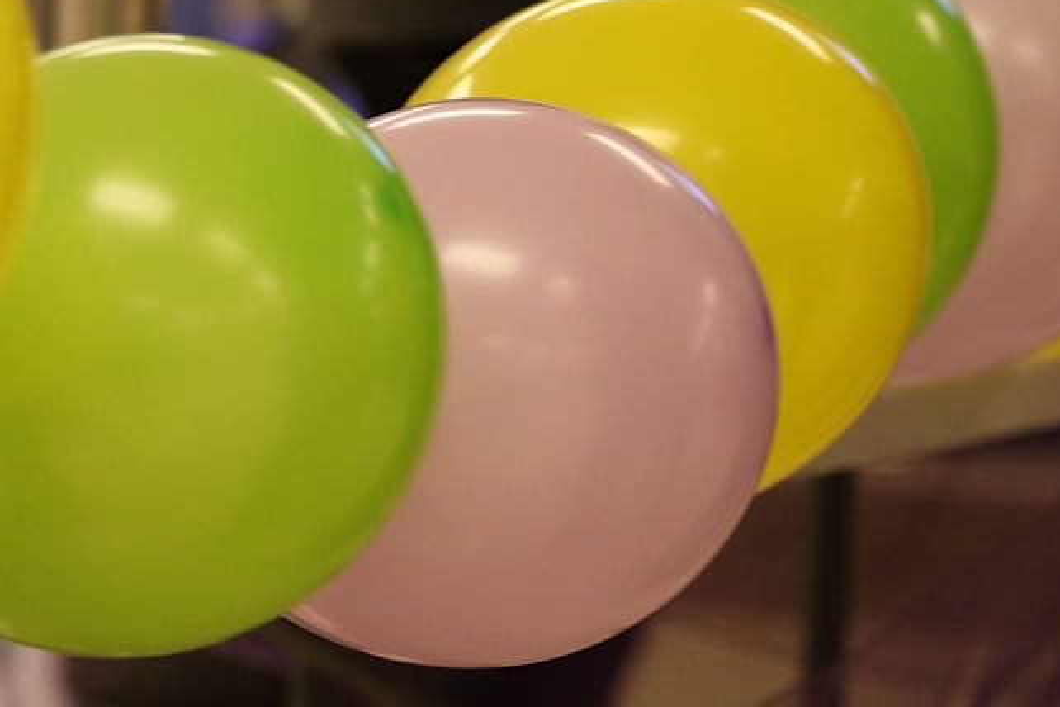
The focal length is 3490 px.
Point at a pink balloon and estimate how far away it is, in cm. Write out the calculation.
Location: (565, 393)
Opposite edges: (511, 661), (610, 126)
Size in the image = sqrt((610 - 511)^2 + (661 - 126)^2) = 544 px
Physical size ≈ 22.7 cm
Depth = focal length * physical size / size in the image = 3490 * 22.7 / 544 = 145.6 cm
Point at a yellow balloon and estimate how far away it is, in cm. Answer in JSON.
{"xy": [750, 161], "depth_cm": 160.9}
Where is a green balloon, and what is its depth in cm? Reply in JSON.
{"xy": [874, 33], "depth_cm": 177.3}
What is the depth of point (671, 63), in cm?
161.1
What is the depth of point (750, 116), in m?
1.616
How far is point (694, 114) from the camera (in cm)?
160.6
